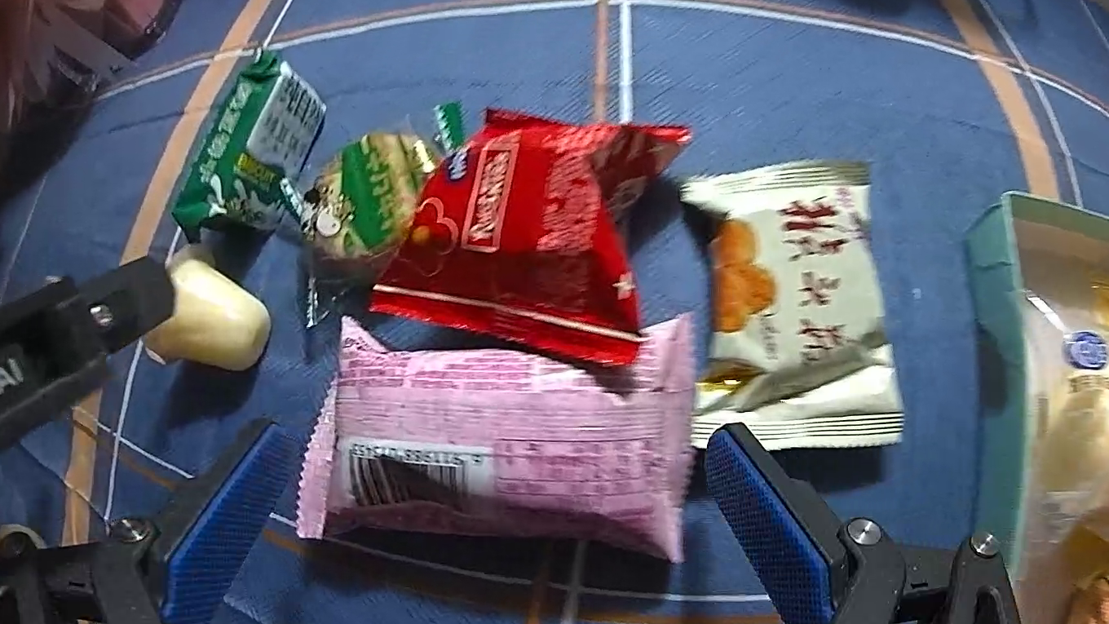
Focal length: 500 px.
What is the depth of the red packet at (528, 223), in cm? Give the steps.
Actual size ≈ 5.6 cm
Edge pixels: (501, 337), (553, 122)
Size in pixels = √((553 - 501)² + (337 - 122)²) = 221 px
Depth = focal length × actual size / size in pixels = 500 × 5.6 / 221 = 12.7 cm
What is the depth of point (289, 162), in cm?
18.8
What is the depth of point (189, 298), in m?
0.151
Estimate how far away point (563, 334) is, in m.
0.116
